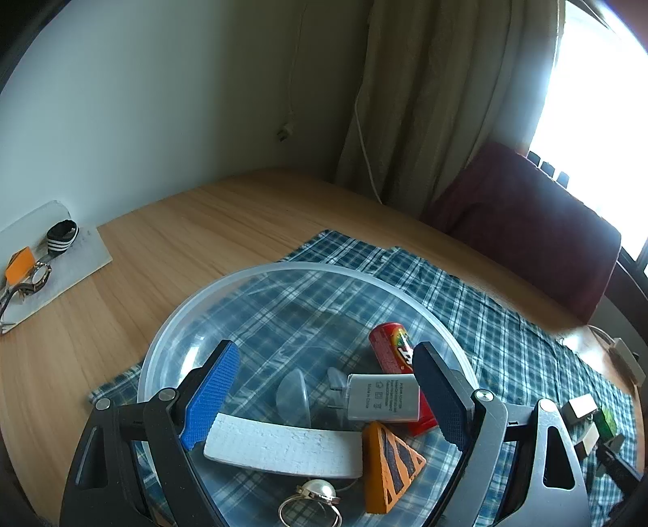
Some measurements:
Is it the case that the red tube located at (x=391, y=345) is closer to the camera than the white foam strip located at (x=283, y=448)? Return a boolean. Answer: false
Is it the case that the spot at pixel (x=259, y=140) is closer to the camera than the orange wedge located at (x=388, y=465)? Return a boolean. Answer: false
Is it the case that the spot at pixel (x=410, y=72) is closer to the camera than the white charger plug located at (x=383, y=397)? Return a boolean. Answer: false
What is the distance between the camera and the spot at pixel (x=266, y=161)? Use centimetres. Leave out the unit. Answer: 52.4
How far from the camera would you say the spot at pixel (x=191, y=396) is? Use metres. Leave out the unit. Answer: 0.069
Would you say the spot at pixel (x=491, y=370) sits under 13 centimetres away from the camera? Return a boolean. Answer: false
